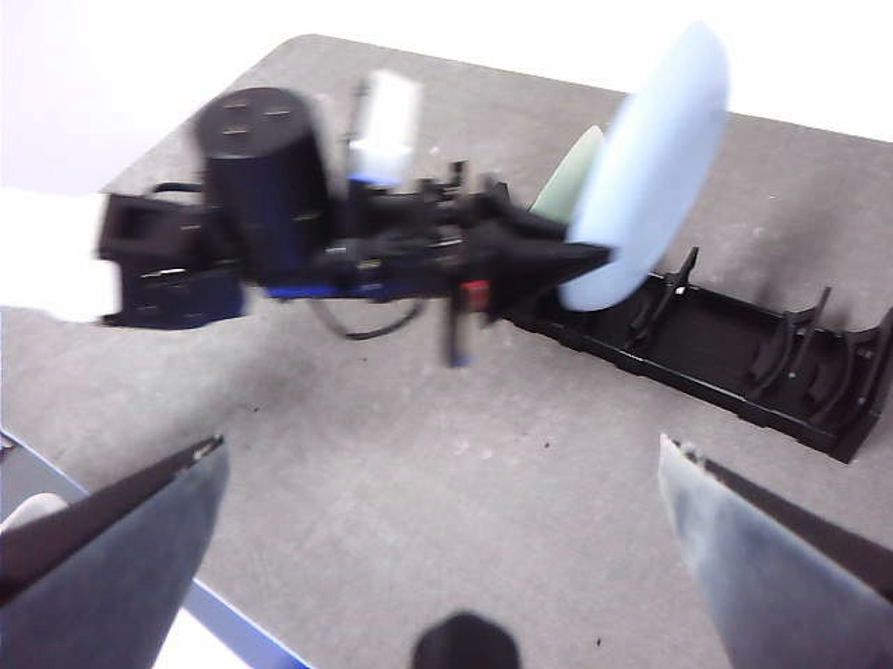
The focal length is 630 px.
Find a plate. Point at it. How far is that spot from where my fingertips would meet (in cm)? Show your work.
Where the fingertips would meet: at (457, 453), depth ≈ 13.4 cm
Plate: at (649, 174), depth ≈ 36.8 cm
Ahead = object depth − fingertip depth = 36.8 − 13.4 = 23.4 cm
Right of the fingertips ≈ 11.2 cm
Down from the fingertips ≈ -11.8 cm
Distance = √(ahead² + right² + down²) = √(23.4² + 11.2² + (-11.8)²) = 28.5 cm
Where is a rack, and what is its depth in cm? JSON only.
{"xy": [726, 349], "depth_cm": 59.3}
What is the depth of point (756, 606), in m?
0.101
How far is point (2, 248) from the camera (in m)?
0.335
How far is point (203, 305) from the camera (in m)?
0.369
